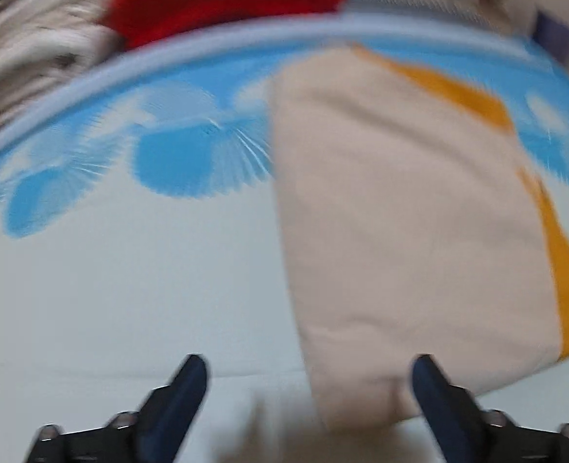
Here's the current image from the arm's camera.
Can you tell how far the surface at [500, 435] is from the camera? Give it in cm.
4.9 cm
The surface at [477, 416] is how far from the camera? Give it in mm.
60 mm
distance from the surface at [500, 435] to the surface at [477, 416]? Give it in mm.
11 mm
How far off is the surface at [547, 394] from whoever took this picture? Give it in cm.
15.5 cm
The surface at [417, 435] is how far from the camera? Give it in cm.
15.9 cm
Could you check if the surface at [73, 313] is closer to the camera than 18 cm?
No
